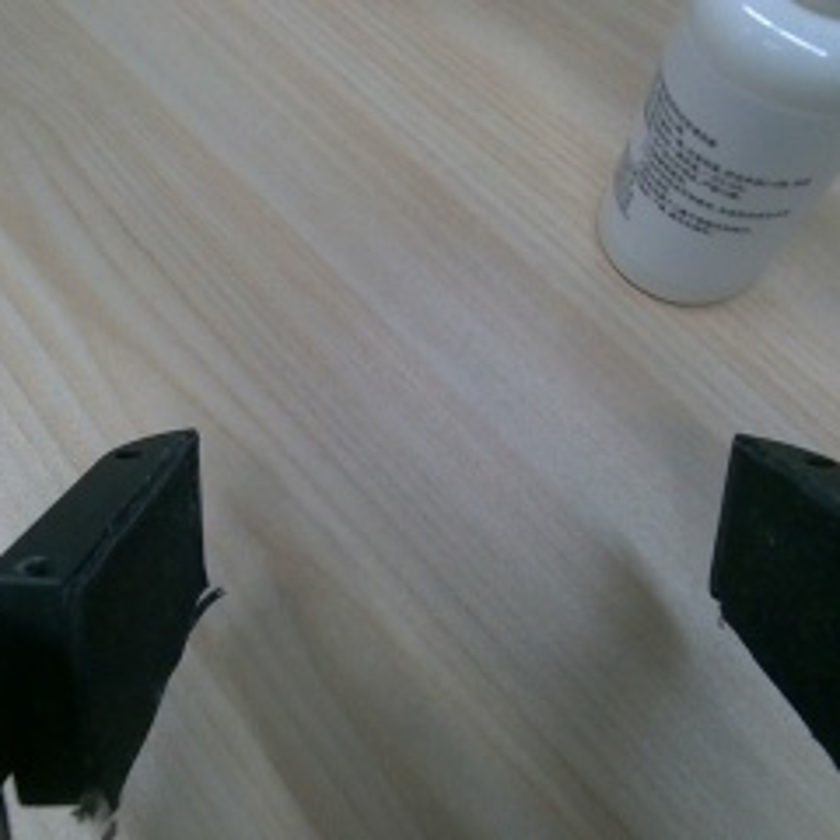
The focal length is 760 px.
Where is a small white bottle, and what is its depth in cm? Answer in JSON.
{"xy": [785, 78], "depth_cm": 9.1}
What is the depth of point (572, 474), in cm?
12.0
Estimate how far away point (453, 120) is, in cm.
14.9
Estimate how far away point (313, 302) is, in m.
0.131
